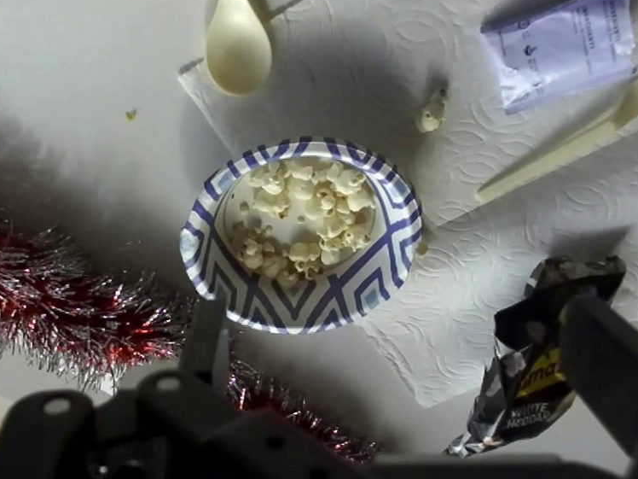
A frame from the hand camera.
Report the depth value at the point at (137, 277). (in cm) 42.5 centimeters.
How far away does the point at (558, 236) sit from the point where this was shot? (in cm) 43.0 centimeters.
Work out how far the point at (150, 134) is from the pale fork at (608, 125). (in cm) 27.2 centimeters.
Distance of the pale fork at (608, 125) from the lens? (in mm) 385 millimeters.
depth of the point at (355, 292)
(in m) 0.411 meters.
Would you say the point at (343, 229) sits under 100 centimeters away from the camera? Yes.
